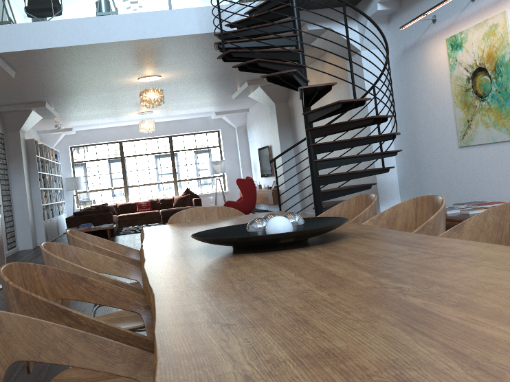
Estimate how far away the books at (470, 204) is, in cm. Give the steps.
Opposite edges: (453, 206), (488, 203)
True size ≈ 35.3 cm
Size in pixels = sqrt((488 - 453)^2 + (206 - 203)^2) = 35 px
Focal length ≈ 610 px
Depth = focal length * true size / size in pixels = 610 * 35.3 / 35 = 615.2 cm
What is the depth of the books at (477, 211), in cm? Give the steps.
Opposite edges: (460, 210), (491, 207)
True size ≈ 28.3 cm
Size in pixels = sqrt((491 - 460)^2 + (210 - 207)^2) = 31 px
Depth = focal length * true size / size in pixels = 610 * 28.3 / 31 = 556.9 cm
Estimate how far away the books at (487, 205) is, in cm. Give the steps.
Opposite edges: (466, 206), (504, 203)
True size ≈ 36.7 cm
Size in pixels = sqrt((504 - 466)^2 + (206 - 203)^2) = 38 px
Depth = focal length * true size / size in pixels = 610 * 36.7 / 38 = 589.1 cm
